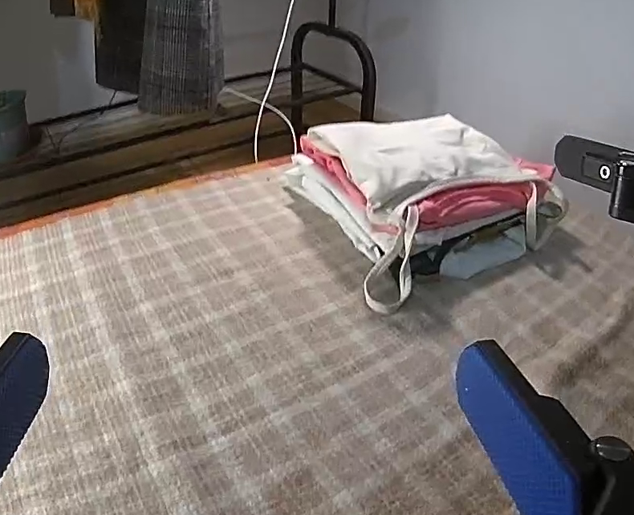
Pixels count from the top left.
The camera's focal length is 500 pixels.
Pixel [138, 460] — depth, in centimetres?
31.8 cm
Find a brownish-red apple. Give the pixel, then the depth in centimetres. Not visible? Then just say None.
None
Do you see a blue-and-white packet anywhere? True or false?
False
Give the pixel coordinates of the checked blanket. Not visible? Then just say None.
[206, 336]
